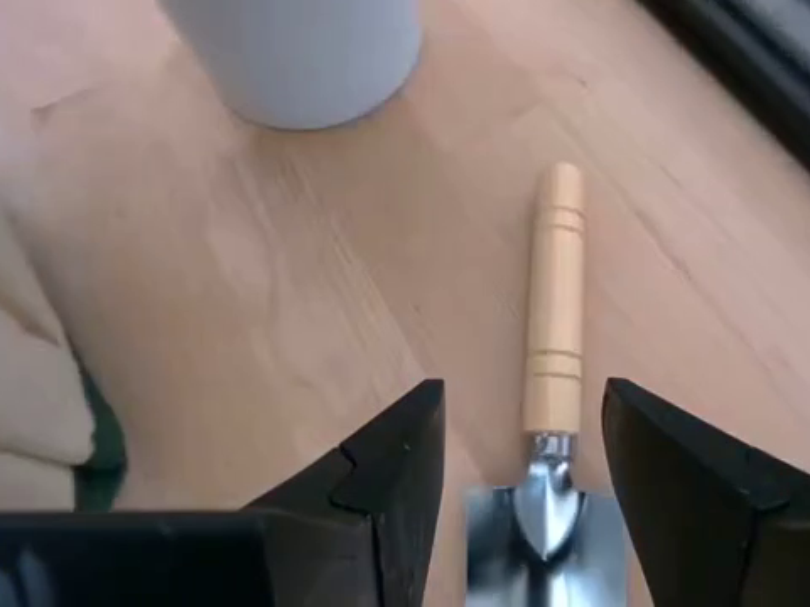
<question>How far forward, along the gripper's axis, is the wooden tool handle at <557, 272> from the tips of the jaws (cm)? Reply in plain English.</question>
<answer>The axial distance from the jaws to the wooden tool handle at <557, 272> is 8.0 cm.</answer>
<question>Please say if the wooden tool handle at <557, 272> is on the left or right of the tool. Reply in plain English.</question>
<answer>To grasp the wooden tool handle at <557, 272>, the jaws have to slide right.</answer>
